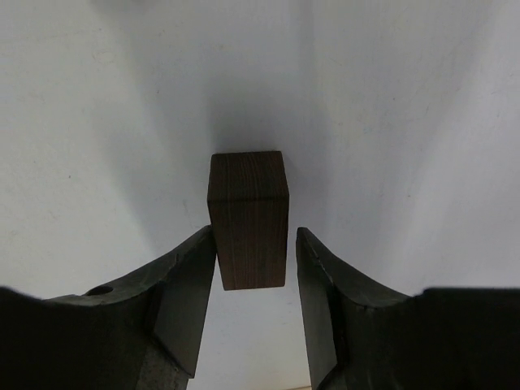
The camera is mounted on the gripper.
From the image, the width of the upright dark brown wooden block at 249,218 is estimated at 2.9 cm.
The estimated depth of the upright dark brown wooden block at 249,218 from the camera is 11.8 cm.
